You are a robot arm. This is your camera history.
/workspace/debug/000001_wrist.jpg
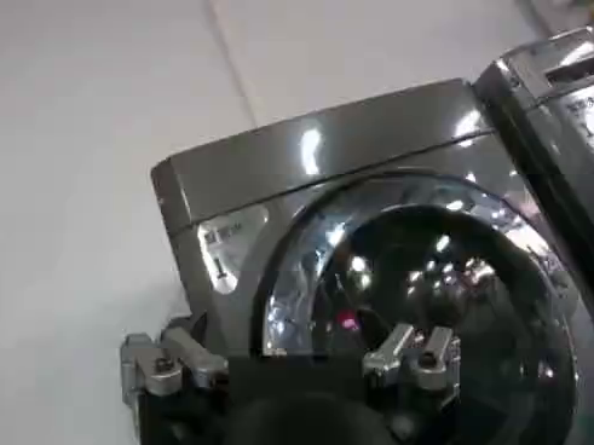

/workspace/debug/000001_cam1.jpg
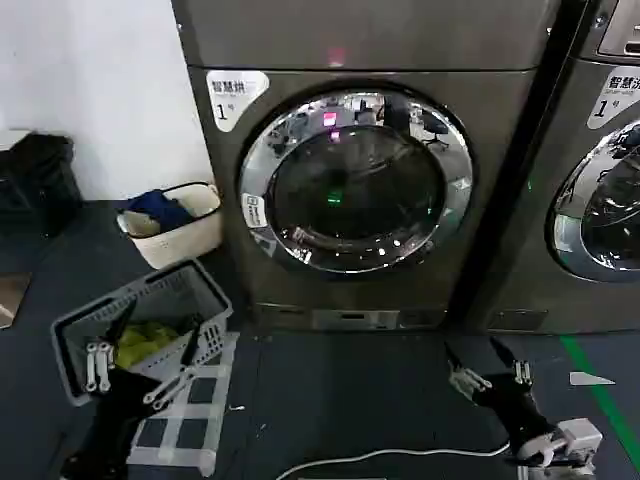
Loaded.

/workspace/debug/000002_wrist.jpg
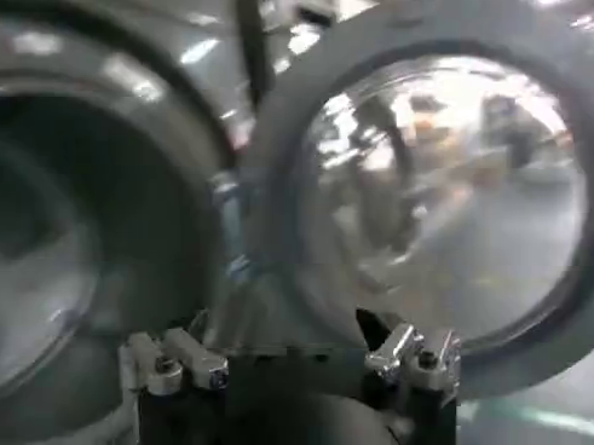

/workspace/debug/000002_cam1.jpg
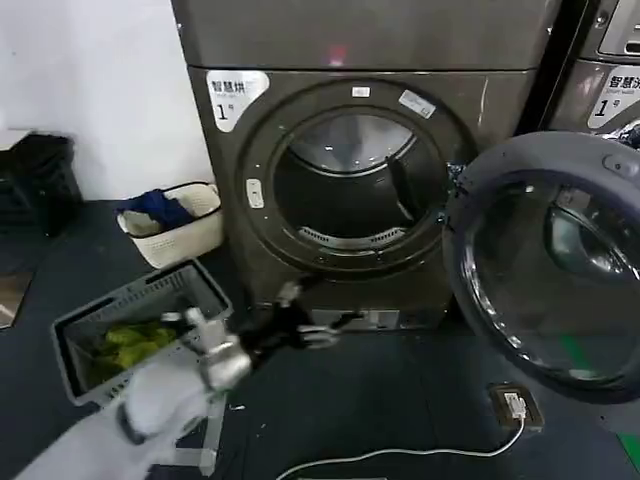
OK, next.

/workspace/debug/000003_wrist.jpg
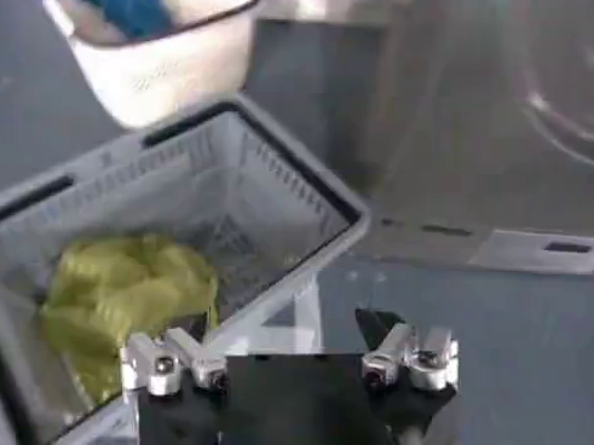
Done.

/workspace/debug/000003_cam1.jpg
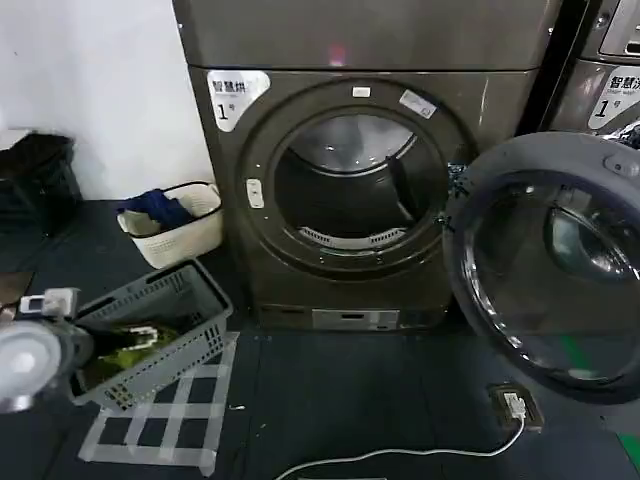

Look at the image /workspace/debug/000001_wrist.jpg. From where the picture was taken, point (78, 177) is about one hundred forty-eight centimetres away.
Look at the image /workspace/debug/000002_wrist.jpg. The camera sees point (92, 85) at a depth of forty-one centimetres.
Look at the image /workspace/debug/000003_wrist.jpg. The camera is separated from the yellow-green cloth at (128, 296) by fifty-two centimetres.
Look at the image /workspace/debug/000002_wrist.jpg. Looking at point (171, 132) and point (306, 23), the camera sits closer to point (171, 132).
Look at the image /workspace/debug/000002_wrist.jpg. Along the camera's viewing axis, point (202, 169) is fifty-four centimetres out.
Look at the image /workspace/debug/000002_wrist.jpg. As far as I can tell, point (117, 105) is forty-three centimetres from the camera.
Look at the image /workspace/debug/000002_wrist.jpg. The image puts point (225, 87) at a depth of sixty-three centimetres.
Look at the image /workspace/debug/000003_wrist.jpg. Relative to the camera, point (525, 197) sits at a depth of sixty-two centimetres.
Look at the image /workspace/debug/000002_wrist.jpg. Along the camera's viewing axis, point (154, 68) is forty-seven centimetres out.
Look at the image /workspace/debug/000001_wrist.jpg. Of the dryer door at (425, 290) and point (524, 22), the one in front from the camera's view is the dryer door at (425, 290).
